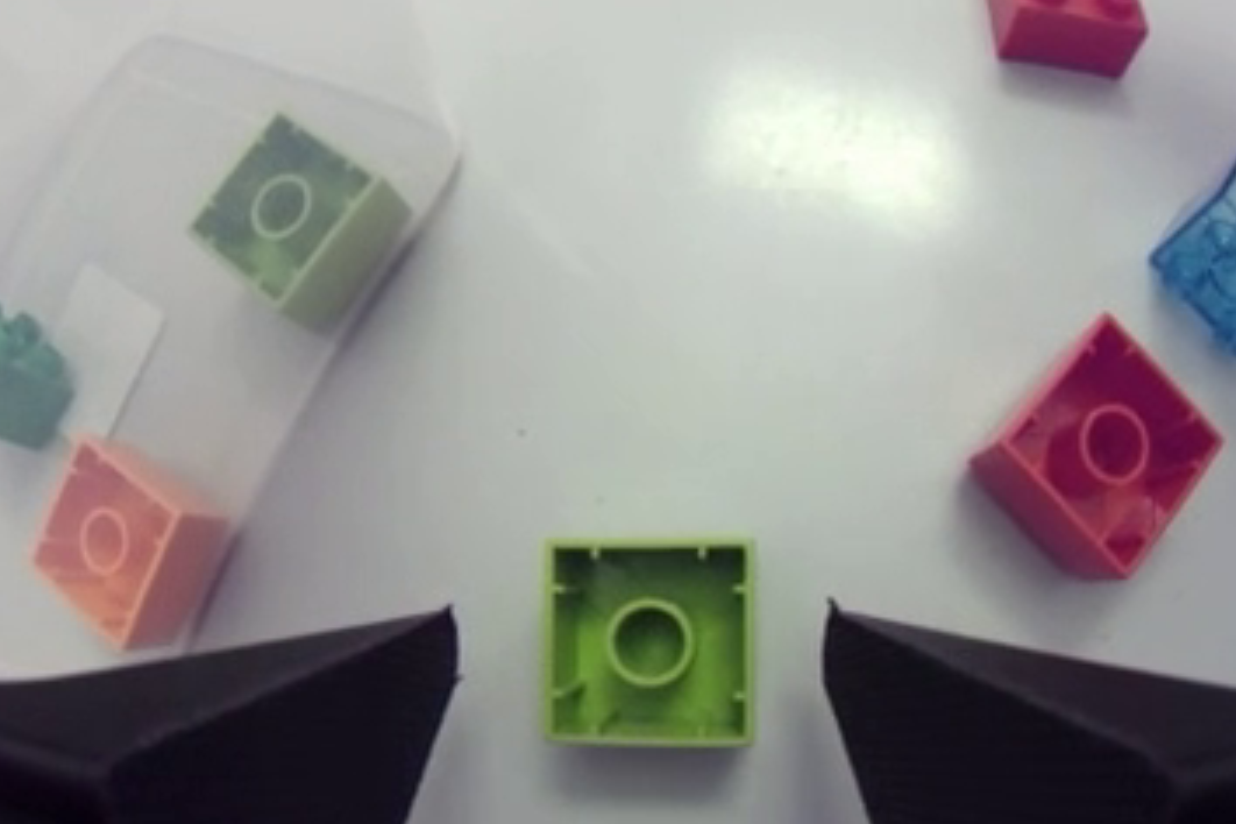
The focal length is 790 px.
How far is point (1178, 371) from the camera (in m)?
0.132
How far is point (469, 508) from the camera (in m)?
0.145
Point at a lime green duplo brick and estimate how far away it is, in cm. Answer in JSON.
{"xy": [651, 602], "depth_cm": 11.5}
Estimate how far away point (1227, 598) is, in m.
0.122
